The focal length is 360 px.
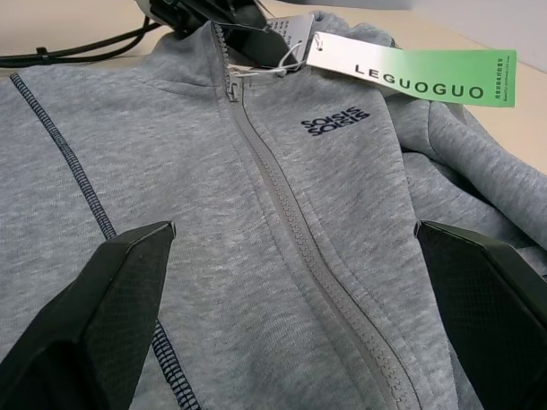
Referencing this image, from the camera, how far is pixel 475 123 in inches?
10.08

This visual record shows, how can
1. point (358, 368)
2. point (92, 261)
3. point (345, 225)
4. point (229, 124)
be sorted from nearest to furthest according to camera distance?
1. point (92, 261)
2. point (358, 368)
3. point (345, 225)
4. point (229, 124)

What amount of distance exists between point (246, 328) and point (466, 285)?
89 millimetres

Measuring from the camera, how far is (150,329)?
8.2 cm

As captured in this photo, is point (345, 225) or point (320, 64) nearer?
point (345, 225)

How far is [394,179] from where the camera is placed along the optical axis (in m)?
0.18

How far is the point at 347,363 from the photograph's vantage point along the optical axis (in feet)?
0.42

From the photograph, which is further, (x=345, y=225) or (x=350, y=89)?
(x=350, y=89)

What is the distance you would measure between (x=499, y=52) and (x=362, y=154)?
135 millimetres

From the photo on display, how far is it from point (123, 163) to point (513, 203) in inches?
8.53

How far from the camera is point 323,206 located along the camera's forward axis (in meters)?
0.18

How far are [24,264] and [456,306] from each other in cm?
16.8

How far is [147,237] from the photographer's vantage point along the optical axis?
0.271ft

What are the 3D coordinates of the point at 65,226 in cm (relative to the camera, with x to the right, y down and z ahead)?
(-10.1, 1.1, 16.9)

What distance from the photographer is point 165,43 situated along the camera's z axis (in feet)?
0.89

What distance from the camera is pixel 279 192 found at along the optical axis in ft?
0.62

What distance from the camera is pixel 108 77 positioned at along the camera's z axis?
9.22 inches

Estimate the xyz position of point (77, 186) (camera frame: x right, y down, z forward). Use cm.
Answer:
(-10.5, -1.0, 18.6)

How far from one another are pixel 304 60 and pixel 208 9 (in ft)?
0.27

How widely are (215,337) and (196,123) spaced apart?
0.472 feet

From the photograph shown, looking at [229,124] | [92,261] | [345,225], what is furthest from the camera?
[229,124]

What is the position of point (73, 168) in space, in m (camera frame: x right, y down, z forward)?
(-0.111, -0.020, 0.193)
